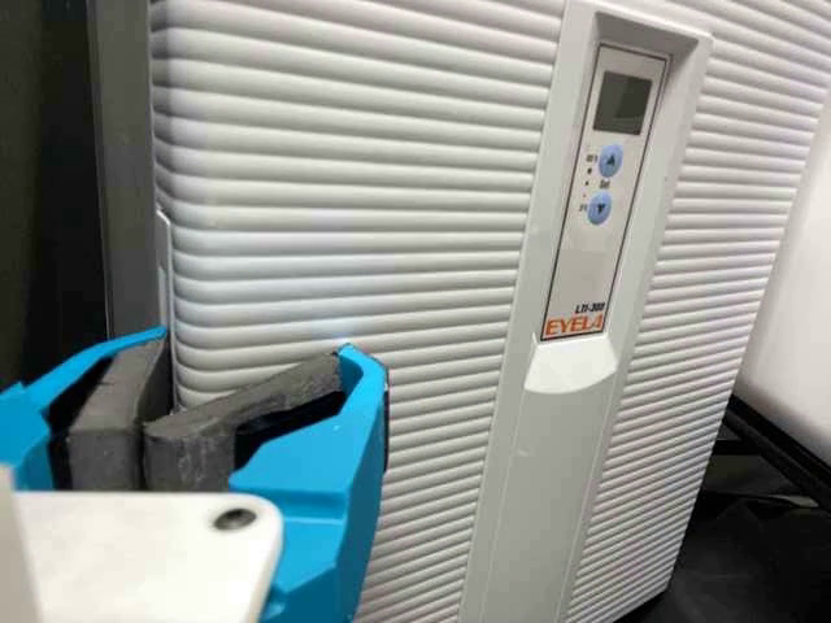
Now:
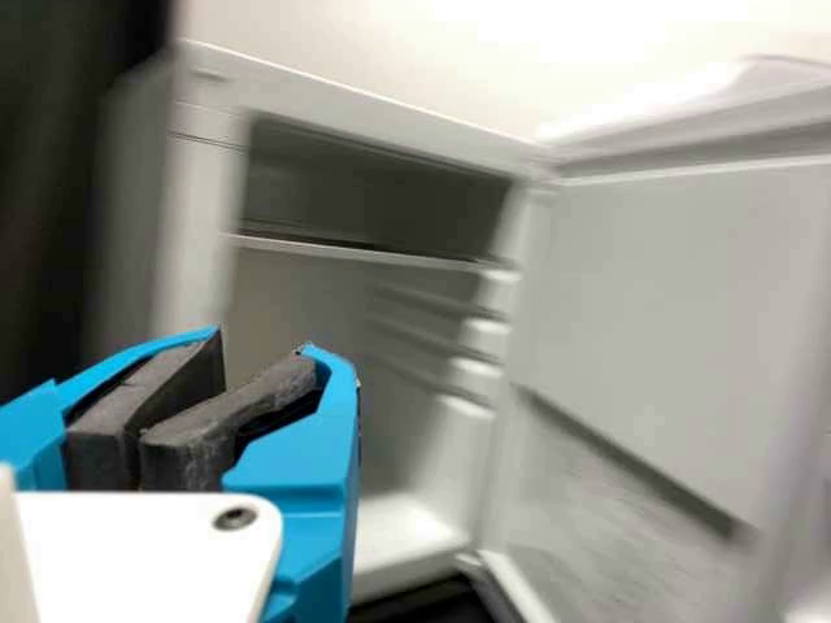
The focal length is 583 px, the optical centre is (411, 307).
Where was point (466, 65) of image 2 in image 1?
out of view
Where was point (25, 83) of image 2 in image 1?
out of view
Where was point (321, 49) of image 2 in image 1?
out of view
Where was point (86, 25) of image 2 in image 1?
out of view
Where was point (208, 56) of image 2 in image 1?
out of view
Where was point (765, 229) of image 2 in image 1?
out of view
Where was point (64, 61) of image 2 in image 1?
out of view
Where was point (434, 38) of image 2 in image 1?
out of view
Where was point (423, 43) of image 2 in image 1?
out of view
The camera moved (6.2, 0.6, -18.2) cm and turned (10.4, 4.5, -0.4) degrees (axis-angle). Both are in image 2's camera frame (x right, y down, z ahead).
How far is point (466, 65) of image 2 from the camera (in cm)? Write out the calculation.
Same point in image 1: out of view, so can't triangulate
Depth by eye ≈ 51.8 cm
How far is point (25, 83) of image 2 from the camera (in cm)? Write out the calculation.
Same point in image 1: out of view, so can't triangulate
Depth by eye ≈ 44.1 cm
